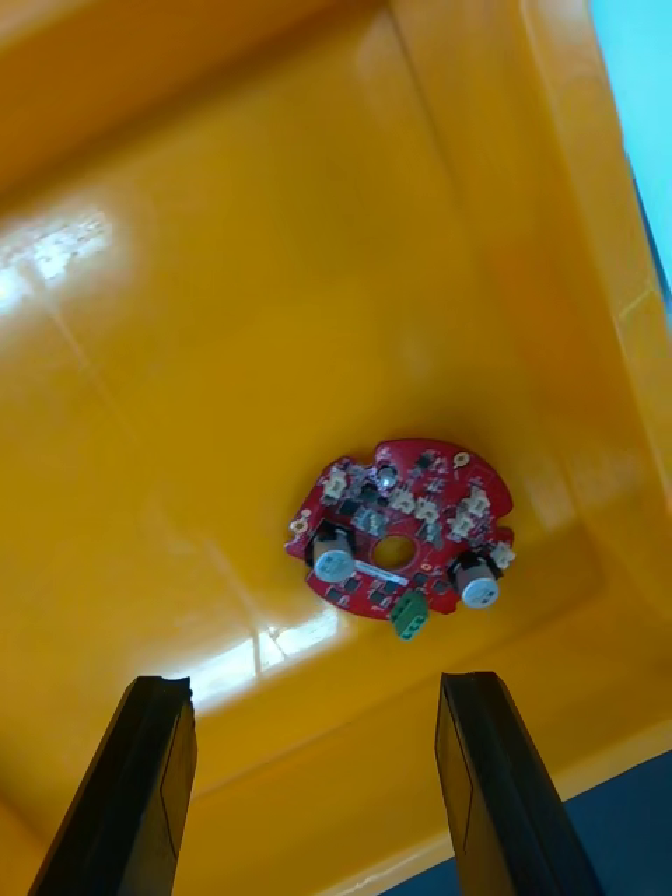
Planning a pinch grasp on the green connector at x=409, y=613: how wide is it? 2 cm.
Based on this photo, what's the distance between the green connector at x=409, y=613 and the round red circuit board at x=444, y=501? 5 cm.
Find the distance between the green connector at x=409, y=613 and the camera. 23 cm.
